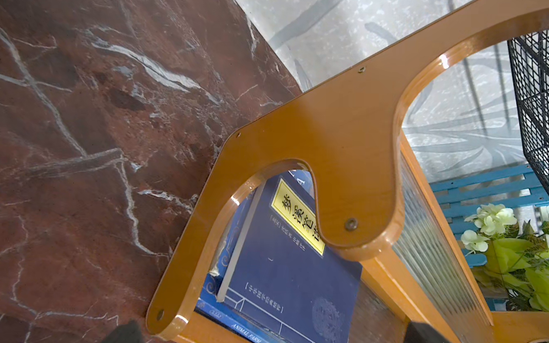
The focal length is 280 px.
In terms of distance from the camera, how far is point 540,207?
1.678ft

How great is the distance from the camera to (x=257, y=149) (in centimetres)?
23.1

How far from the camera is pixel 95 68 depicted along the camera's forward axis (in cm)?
21.1

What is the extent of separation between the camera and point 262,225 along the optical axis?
237 millimetres

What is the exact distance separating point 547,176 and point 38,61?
611 mm

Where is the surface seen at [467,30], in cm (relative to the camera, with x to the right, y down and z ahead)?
(10.8, -7.3, 15.8)

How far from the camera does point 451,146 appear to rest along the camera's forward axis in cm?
57.9

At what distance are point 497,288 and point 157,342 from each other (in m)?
0.643

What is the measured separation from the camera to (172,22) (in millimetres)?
284

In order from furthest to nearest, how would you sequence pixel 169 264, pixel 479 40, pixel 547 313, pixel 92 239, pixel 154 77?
pixel 547 313
pixel 154 77
pixel 169 264
pixel 92 239
pixel 479 40

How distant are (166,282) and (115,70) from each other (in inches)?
6.33

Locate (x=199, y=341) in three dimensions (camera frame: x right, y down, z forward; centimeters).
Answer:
(-5.3, 11.2, 19.0)

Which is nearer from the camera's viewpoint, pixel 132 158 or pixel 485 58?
pixel 132 158

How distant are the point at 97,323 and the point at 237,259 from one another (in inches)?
3.76

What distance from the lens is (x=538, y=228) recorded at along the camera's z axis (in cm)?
52.5

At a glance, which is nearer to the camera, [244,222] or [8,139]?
[8,139]

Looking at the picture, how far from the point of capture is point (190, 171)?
0.255 meters

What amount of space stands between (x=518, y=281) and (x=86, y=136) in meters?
0.705

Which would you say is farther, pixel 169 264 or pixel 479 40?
pixel 169 264

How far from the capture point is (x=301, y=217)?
28.1 cm

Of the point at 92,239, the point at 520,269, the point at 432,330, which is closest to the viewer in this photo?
the point at 432,330

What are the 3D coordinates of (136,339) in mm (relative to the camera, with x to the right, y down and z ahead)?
(-47, 53, 92)

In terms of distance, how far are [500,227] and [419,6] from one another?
14.47 inches
